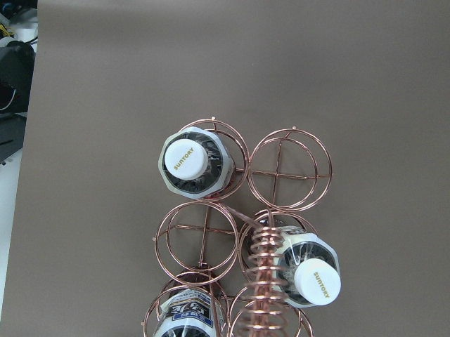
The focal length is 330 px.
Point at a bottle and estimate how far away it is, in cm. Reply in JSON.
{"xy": [195, 165], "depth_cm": 23.7}
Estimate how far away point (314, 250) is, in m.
0.255
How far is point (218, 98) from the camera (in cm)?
46.1
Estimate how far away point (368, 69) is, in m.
0.458
